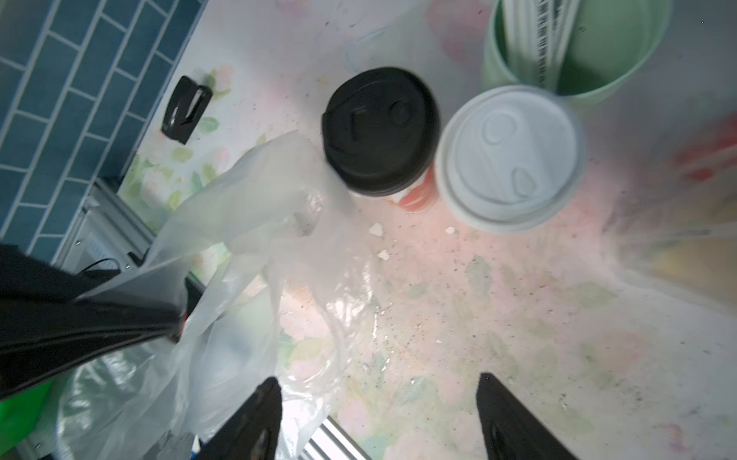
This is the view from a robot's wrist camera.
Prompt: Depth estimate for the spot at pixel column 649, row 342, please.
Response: 285 millimetres.

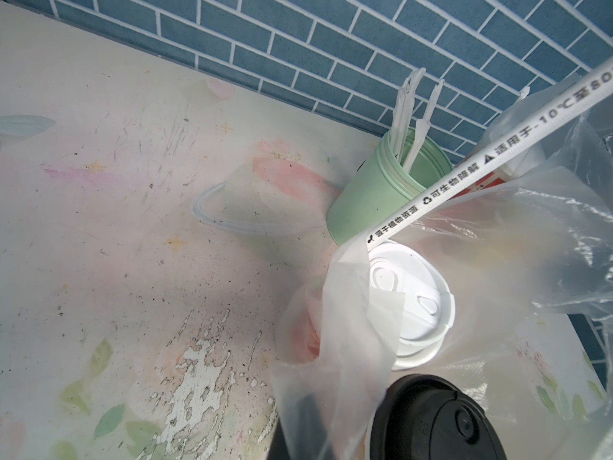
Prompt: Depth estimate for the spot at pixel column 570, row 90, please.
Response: 94 millimetres.

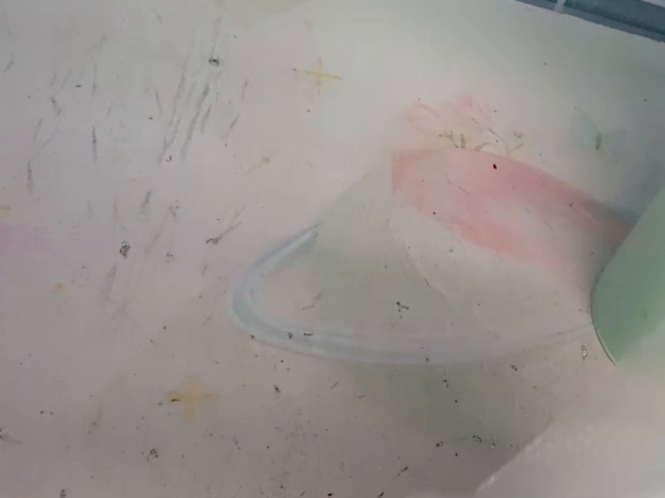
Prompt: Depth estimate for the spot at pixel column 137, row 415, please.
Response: 324 millimetres.

